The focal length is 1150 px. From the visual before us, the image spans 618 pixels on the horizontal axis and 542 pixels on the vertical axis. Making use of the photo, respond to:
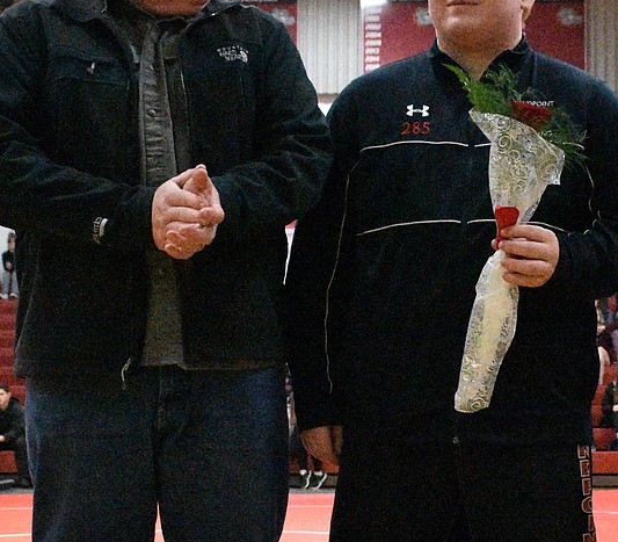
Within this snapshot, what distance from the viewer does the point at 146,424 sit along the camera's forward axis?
2.25 m

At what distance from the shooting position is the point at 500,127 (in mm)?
2166

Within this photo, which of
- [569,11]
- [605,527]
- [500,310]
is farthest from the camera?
[569,11]

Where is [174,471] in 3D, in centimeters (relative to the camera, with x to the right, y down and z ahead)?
(-26, 39, 224)

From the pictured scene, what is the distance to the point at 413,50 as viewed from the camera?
1639cm

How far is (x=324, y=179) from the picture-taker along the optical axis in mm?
2315

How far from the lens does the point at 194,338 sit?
7.35 feet

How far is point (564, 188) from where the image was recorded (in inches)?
92.2

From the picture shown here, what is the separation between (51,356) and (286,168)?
0.58 metres

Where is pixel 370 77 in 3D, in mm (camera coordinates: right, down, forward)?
(135, -416, 2510)

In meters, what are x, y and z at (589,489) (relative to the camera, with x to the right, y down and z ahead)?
(0.57, 0.44, 2.26)

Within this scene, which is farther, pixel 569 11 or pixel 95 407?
pixel 569 11

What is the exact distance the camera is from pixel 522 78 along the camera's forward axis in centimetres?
236

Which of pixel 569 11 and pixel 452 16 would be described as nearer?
pixel 452 16

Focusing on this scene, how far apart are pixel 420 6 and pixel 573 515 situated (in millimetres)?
15003

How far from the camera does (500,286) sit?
215 centimetres

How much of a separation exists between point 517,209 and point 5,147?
0.98 meters

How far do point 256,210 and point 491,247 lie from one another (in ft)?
1.54

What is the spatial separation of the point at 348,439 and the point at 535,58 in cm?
89

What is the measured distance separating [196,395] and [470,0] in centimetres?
95

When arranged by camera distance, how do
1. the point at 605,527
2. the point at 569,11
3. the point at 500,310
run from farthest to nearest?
the point at 569,11
the point at 605,527
the point at 500,310

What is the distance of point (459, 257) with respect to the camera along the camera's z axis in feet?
7.46
